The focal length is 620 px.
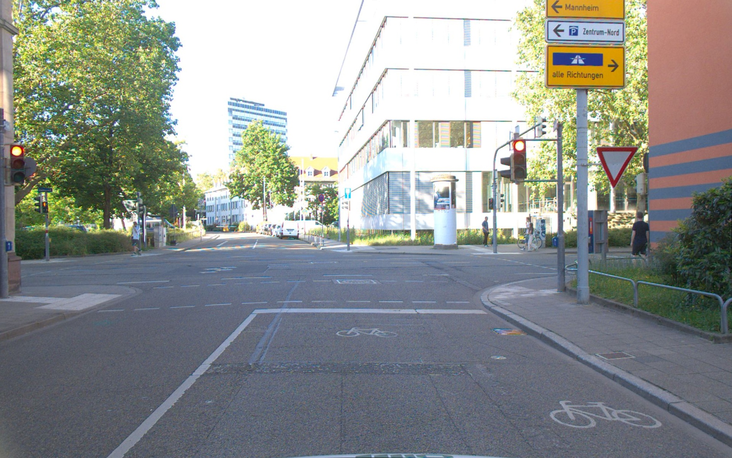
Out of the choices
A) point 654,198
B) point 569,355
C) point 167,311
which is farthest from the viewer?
point 654,198

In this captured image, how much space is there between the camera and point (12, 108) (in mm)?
14374

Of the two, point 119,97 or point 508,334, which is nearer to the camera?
point 508,334

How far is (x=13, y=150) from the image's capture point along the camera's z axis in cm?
1355

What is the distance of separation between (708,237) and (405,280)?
887 centimetres

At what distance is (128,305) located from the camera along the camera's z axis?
13.1 metres

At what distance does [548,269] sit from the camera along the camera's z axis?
66.9 feet

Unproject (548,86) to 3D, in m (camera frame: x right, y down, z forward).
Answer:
(3.11, -2.33, 10.85)

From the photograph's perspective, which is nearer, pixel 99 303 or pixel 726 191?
pixel 726 191

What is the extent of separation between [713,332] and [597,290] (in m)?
4.00

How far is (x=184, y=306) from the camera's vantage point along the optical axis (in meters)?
12.4

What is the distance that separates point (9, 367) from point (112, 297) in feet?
24.3

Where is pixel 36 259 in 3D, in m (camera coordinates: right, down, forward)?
(-17.58, 1.69, 32.21)

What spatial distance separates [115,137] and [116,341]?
32300 mm

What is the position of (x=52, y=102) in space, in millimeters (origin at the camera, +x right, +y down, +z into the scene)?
(-18296, -6674, 35237)

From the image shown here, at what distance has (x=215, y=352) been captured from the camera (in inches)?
299

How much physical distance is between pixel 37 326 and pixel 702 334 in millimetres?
10091

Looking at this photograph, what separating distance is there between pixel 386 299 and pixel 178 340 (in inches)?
206

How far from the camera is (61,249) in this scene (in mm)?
33280

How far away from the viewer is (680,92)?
1597 cm

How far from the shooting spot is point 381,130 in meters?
50.8

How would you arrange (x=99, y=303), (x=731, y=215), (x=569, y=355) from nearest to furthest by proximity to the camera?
(x=569, y=355) → (x=731, y=215) → (x=99, y=303)

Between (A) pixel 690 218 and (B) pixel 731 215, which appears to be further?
(A) pixel 690 218
